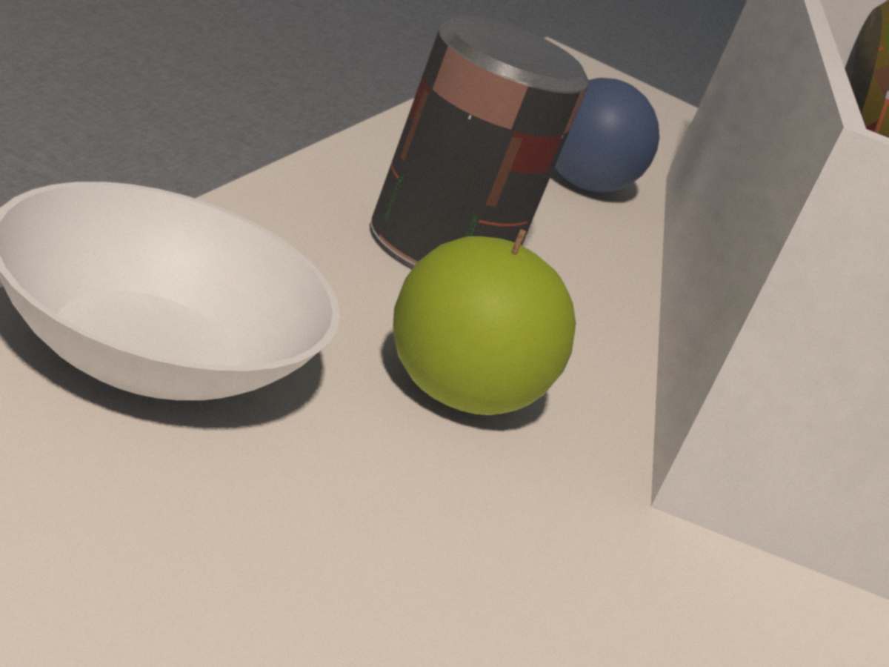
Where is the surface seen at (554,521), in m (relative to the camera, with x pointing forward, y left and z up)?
(0.553, -0.042, -0.071)

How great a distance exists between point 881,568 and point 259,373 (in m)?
0.26

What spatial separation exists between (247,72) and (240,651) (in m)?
2.30

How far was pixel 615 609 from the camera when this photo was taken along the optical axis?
1.699 feet

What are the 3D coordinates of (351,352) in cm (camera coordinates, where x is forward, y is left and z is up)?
(61.0, 3.9, -0.8)

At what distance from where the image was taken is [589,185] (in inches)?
33.59

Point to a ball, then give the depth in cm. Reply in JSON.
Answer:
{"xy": [610, 138], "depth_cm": 83.0}

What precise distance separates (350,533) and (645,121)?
1.355ft

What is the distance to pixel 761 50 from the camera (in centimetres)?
75.7

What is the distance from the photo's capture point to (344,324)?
62.9 centimetres

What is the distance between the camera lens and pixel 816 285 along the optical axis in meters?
0.54

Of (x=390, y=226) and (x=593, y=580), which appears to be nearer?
(x=593, y=580)

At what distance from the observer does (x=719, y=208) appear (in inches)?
27.46

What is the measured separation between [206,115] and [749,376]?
6.409 ft

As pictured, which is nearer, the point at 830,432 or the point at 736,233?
the point at 830,432

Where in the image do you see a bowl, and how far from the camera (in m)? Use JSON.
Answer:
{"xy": [161, 290], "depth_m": 0.588}

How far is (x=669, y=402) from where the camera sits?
0.63 metres

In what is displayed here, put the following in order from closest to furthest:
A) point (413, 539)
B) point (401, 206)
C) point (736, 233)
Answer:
point (413, 539)
point (736, 233)
point (401, 206)

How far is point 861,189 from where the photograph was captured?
20.40 inches
